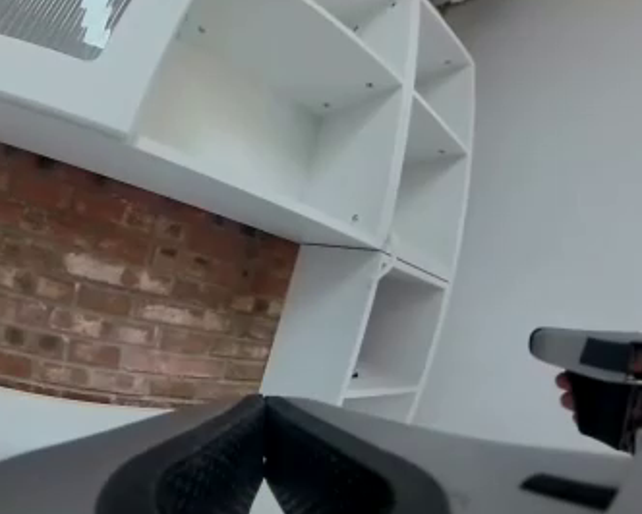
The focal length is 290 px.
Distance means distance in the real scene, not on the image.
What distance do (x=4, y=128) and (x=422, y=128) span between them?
2.603 ft

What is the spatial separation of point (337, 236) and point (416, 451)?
1.424 feet

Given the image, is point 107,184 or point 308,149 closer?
point 107,184

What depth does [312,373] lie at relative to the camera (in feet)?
1.789

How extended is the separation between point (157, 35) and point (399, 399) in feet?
2.724

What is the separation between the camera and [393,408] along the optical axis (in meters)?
0.695

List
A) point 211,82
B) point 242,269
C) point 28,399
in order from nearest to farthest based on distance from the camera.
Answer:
point 28,399 < point 211,82 < point 242,269

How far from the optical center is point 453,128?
757 millimetres

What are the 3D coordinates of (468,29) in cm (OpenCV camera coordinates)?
(75.8, -107.4, 116.2)

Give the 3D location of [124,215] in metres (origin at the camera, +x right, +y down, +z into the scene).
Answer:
(-0.386, -0.083, 0.494)

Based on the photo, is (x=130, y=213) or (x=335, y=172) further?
(x=335, y=172)

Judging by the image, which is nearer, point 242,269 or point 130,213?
point 130,213

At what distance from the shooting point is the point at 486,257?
97.2cm

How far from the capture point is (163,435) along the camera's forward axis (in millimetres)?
67

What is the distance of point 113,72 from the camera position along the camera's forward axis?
21.0 centimetres

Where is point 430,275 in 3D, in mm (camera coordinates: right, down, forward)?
(238, 40, 635)

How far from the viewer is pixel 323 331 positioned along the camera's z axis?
1.818 ft

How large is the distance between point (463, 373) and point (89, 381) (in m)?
1.069

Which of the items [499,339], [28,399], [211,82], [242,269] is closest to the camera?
[28,399]

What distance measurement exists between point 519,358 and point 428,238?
493 mm

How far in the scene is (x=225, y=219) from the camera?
635 mm

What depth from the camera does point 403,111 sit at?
0.528m

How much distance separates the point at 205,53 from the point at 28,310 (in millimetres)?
635
